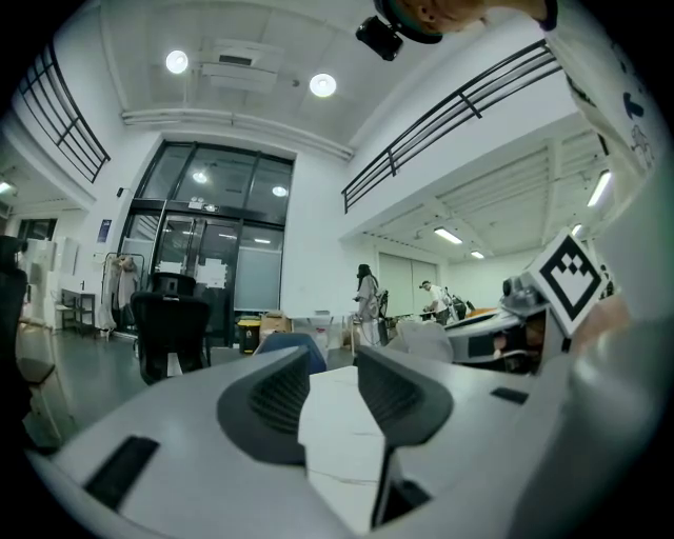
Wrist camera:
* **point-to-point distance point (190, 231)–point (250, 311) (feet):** 6.4
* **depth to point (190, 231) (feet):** 7.7
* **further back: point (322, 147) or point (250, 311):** point (322, 147)
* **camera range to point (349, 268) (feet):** 11.5
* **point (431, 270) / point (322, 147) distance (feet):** 16.6
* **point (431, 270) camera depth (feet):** 16.5
